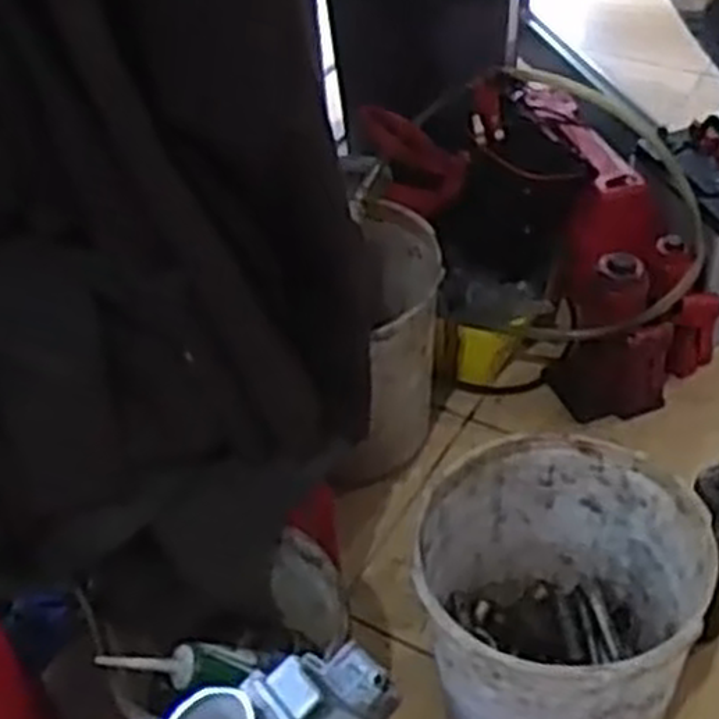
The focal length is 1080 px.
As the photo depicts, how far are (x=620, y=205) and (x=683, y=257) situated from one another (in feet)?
0.34

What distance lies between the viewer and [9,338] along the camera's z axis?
2.691ft

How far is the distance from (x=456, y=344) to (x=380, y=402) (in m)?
0.23

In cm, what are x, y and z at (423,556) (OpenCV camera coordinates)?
(5.3, 16.1, 89.8)

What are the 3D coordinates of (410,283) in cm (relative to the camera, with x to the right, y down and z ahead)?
(5.9, -8.8, 123.3)

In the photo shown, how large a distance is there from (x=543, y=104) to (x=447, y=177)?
0.21m

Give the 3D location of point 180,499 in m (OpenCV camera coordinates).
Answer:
(-0.147, 0.114, 0.897)

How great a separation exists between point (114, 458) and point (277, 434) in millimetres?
149

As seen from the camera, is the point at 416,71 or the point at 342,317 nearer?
the point at 342,317

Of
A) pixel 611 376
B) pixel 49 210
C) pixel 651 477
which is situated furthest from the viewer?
pixel 611 376

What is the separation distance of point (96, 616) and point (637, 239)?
2.494 ft

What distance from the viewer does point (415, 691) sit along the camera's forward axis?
106.1cm

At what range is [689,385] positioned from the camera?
1282 millimetres

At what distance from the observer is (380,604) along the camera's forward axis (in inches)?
43.28

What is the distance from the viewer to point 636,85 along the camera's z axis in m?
1.74

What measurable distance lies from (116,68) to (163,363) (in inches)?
9.38

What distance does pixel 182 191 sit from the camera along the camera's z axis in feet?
2.60

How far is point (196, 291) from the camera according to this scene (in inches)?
33.07

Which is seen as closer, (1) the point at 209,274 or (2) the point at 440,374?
(1) the point at 209,274

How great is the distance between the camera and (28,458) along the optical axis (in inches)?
33.34

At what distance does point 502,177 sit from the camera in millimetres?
1265

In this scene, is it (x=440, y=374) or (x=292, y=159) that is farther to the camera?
(x=440, y=374)

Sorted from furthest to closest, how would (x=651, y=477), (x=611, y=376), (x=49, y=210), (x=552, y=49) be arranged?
(x=552, y=49) > (x=611, y=376) > (x=651, y=477) > (x=49, y=210)
